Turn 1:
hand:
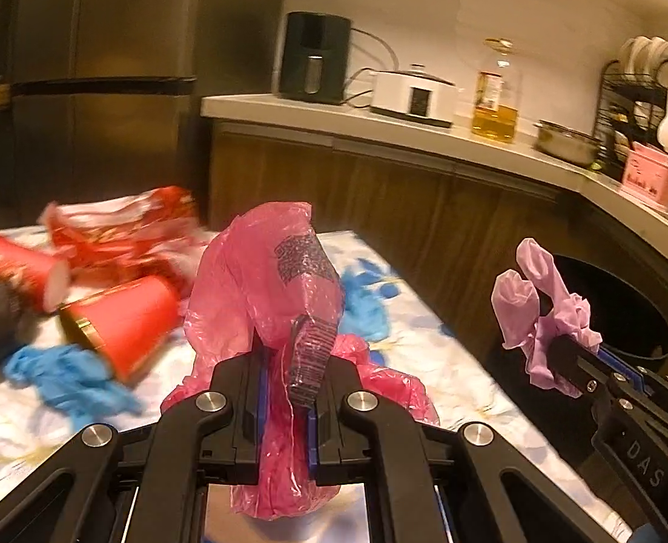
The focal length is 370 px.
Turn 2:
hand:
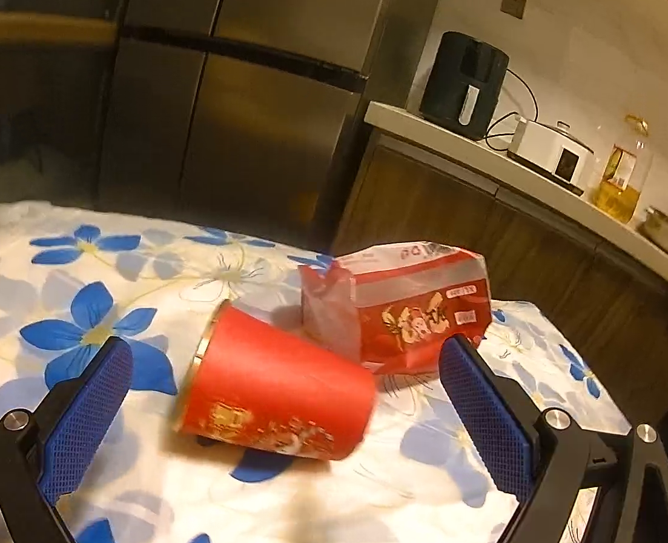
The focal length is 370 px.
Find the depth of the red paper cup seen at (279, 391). Measured from the camera, the red paper cup seen at (279, 391) is 153 mm away.
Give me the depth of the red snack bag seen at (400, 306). The red snack bag seen at (400, 306) sits 254 mm from the camera.
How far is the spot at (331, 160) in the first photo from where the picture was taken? The scene depth at the spot at (331, 160) in the first photo is 880 mm.
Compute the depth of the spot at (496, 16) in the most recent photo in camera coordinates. The spot at (496, 16) in the most recent photo appears at a camera distance of 1025 mm.
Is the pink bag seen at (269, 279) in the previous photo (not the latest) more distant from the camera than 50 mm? yes
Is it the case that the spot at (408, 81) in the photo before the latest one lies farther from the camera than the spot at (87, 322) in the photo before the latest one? yes
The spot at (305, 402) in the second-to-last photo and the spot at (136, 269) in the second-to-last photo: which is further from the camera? As for the spot at (305, 402) in the second-to-last photo and the spot at (136, 269) in the second-to-last photo, the farther away is the spot at (136, 269) in the second-to-last photo.
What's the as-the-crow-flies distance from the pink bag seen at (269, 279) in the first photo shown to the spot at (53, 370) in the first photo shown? distance from the pink bag seen at (269, 279) in the first photo shown to the spot at (53, 370) in the first photo shown is roughly 202 mm
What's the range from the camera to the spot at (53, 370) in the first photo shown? Looking through the camera, the spot at (53, 370) in the first photo shown is about 194 mm away.
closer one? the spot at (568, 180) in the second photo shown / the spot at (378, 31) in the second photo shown Between the spot at (568, 180) in the second photo shown and the spot at (378, 31) in the second photo shown, the one more in the foreground is the spot at (378, 31) in the second photo shown.
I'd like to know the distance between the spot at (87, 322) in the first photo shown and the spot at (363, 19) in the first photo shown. The segment joining the spot at (87, 322) in the first photo shown and the spot at (363, 19) in the first photo shown has a length of 1384 mm.
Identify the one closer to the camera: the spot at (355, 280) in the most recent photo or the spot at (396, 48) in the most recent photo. Of the spot at (355, 280) in the most recent photo and the spot at (396, 48) in the most recent photo, the shallower in depth is the spot at (355, 280) in the most recent photo.
